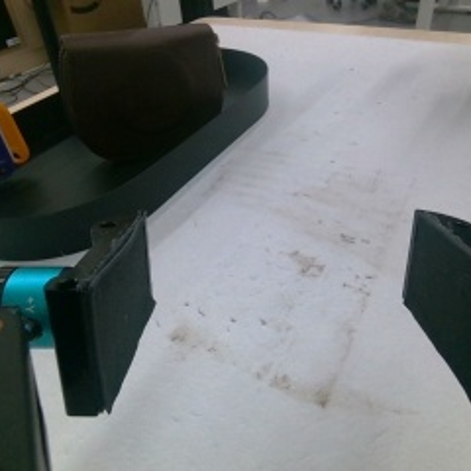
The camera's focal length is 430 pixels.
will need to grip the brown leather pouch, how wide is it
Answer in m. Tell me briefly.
Width-wise, the brown leather pouch comes in at 0.112m.
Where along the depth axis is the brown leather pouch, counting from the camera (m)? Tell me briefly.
The scene depth at the brown leather pouch is 0.276m.
